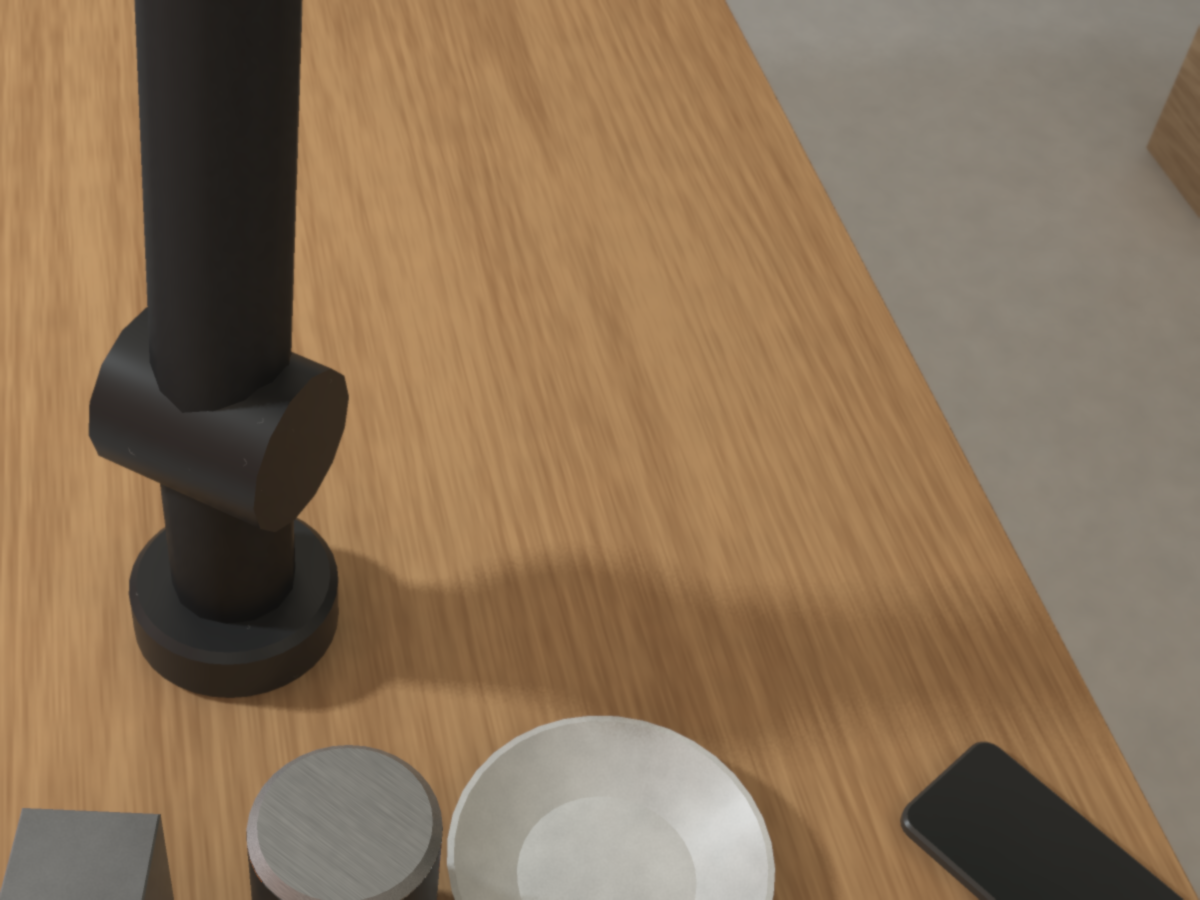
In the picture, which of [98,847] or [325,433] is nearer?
[98,847]

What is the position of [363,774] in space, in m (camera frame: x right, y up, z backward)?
(-0.092, -0.126, -0.632)

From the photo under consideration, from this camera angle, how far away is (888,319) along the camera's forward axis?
1.026 meters

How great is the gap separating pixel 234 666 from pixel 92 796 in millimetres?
84

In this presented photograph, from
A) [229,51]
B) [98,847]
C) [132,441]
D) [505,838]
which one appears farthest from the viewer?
[505,838]

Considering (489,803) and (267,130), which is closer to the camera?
(267,130)

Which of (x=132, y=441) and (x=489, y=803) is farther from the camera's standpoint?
(x=489, y=803)

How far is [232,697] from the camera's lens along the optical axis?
77.4 centimetres

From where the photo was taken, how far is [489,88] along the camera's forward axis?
3.775ft

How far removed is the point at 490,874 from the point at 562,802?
0.054 meters

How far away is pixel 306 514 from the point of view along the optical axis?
862 mm

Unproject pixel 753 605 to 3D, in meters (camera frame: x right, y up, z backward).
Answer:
(0.081, -0.082, -0.854)

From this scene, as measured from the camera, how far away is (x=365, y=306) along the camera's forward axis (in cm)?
98.0

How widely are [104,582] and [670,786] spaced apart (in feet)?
0.991

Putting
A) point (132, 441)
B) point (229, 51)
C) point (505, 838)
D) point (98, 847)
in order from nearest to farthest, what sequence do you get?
point (229, 51), point (98, 847), point (132, 441), point (505, 838)

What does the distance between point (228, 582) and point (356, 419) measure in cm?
19.0

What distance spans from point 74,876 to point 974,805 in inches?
16.11

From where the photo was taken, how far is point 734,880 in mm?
727

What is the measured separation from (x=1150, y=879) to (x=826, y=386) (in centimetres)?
34.6

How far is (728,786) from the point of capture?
2.464ft

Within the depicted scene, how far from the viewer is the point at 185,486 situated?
2.252 ft

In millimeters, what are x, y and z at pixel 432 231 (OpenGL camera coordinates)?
(-107, 139, -1035)

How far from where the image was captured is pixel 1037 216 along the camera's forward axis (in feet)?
8.845
